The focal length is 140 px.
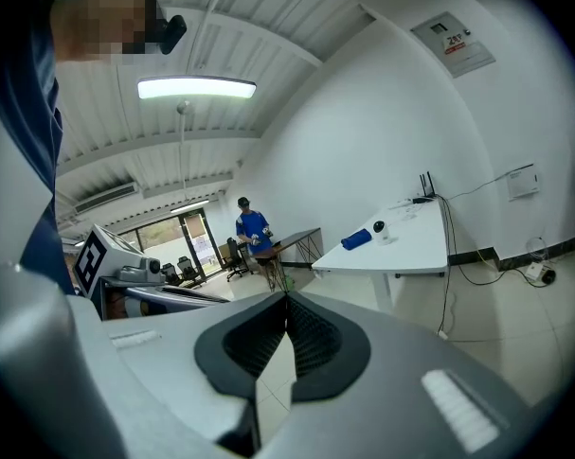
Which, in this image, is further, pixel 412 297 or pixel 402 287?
pixel 402 287

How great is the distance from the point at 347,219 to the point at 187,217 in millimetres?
4819

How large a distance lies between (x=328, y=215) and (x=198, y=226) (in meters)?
4.340

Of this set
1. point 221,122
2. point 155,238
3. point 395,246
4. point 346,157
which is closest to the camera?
point 395,246

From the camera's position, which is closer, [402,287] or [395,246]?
[395,246]

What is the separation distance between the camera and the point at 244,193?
360.6 centimetres

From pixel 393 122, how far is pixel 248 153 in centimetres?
275.6

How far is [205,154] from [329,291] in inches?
129.14

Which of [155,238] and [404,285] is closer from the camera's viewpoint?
[404,285]

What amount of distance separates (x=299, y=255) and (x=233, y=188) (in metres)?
2.882

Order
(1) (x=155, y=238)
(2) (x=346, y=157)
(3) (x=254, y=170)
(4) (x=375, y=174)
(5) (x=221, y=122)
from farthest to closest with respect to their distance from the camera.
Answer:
(1) (x=155, y=238) > (3) (x=254, y=170) > (5) (x=221, y=122) > (2) (x=346, y=157) > (4) (x=375, y=174)

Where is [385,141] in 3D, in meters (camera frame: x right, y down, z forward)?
(0.958, -0.857, 1.100)

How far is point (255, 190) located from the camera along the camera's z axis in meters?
3.168

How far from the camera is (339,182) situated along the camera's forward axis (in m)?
1.651

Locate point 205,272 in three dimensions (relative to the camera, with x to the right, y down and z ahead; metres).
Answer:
(-2.785, 1.462, 4.413)

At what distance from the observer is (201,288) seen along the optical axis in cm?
372.5

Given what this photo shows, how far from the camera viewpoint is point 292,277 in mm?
2483

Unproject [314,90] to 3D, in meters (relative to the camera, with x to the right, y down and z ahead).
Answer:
(0.334, -1.762, 1.352)

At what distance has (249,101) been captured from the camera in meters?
1.637

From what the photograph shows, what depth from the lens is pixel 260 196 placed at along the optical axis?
306.4cm

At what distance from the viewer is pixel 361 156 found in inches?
52.78

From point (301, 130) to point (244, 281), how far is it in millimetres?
3208

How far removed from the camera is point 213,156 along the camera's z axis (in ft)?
8.822
